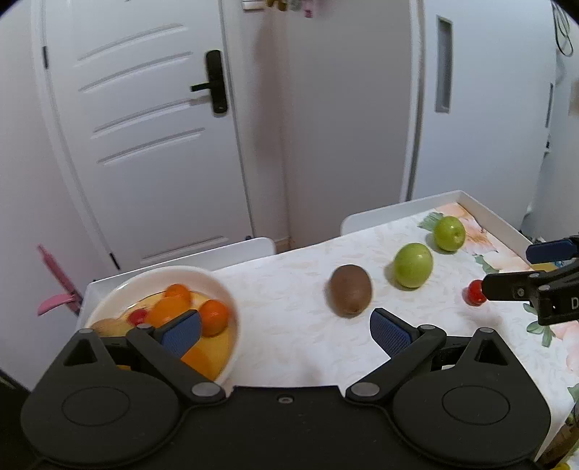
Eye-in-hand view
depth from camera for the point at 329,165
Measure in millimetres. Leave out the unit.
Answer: 775
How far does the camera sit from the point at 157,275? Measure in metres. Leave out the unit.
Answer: 0.323
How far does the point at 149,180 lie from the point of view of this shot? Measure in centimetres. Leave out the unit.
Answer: 105.3
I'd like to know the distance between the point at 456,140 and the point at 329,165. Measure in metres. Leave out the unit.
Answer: 0.393
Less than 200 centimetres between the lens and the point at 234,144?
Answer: Yes
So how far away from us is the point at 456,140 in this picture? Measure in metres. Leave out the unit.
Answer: 0.462
